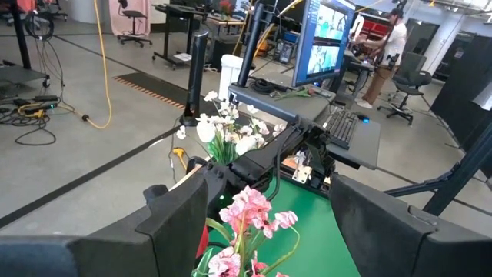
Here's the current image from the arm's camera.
Robot, is the pink flower at (286, 218) under 90 mm from your finger tips?
[A] No
[B] Yes
Answer:
A
